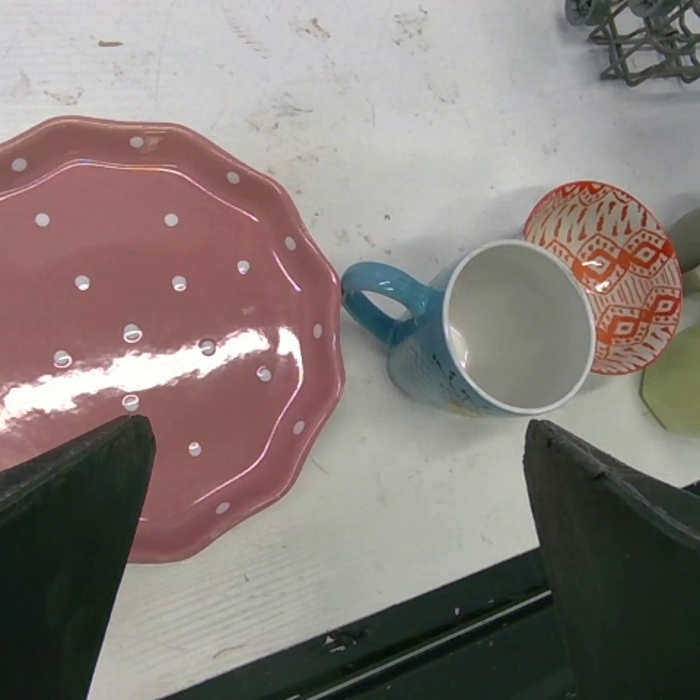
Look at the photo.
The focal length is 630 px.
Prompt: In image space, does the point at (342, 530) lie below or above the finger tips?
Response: Below

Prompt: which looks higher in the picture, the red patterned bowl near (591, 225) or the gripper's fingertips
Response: The red patterned bowl near (591, 225)

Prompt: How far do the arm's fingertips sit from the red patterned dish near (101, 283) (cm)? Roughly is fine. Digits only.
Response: 18

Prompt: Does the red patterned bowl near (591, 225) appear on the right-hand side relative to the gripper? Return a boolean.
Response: True

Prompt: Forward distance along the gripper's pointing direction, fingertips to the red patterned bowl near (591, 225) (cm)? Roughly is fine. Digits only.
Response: 25

